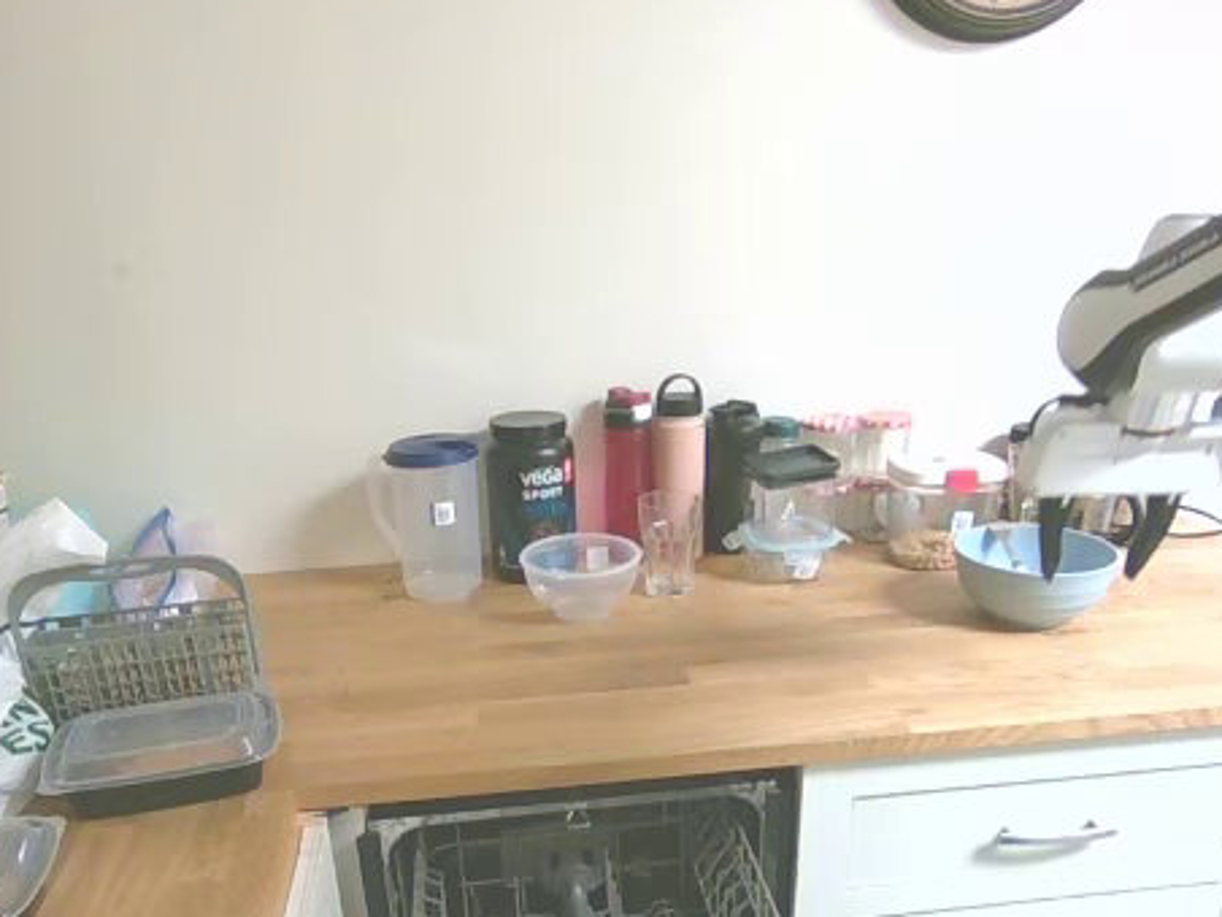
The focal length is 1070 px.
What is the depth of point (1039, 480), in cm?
100.3
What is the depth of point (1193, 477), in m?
1.013
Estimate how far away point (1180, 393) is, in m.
0.864
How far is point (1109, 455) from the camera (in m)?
0.998
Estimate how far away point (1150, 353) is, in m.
0.817
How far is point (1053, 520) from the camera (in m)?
1.034
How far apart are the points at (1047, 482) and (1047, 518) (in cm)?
5.2
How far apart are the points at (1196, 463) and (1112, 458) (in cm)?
8.4
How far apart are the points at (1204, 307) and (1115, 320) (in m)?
0.080
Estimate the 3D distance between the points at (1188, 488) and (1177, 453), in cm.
4.1
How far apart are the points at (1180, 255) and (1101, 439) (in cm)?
25.2
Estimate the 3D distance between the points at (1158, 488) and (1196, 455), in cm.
4.2
